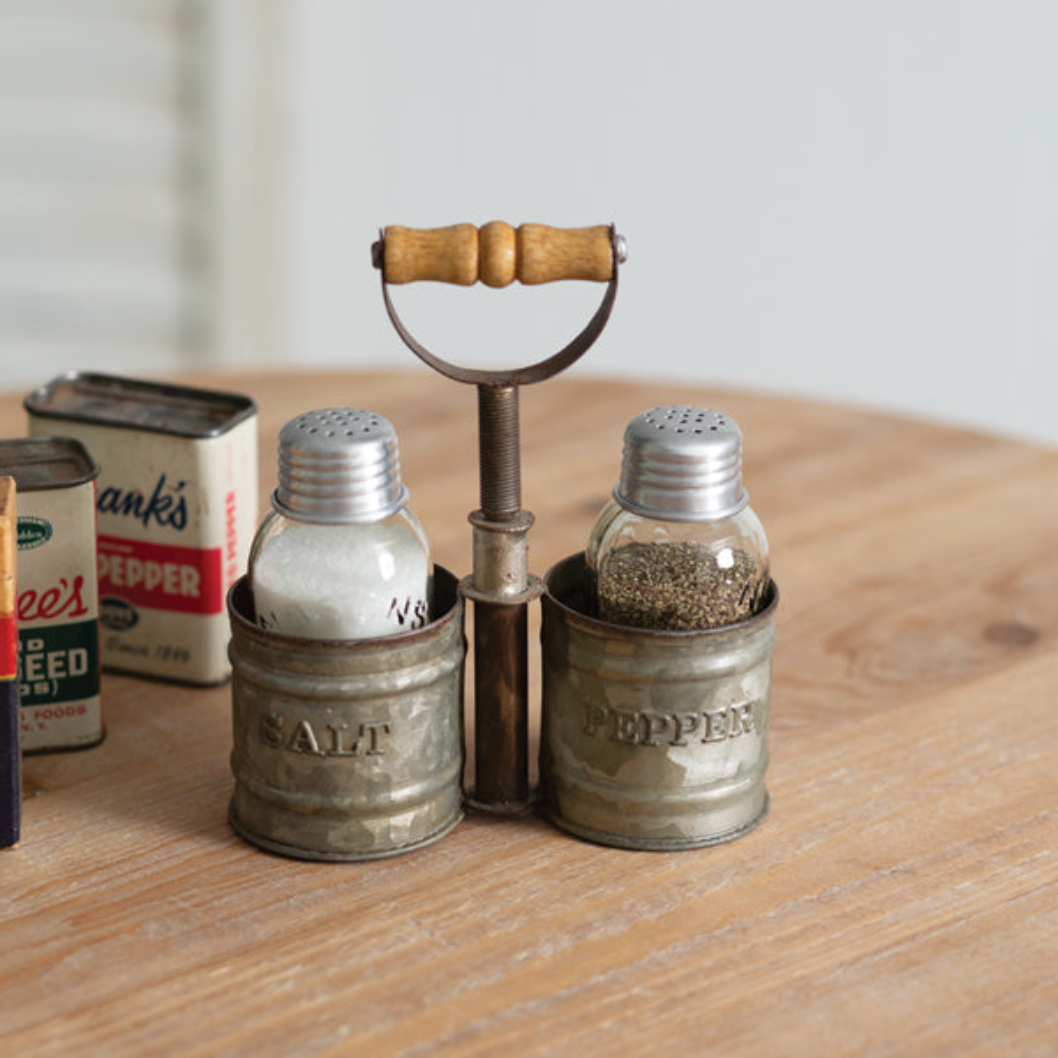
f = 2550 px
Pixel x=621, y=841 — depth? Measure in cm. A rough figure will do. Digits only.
77
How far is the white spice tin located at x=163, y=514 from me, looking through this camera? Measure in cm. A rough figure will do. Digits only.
85
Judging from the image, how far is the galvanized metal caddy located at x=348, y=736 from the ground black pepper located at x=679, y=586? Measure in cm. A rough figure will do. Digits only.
11
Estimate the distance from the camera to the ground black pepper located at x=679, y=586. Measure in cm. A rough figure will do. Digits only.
74
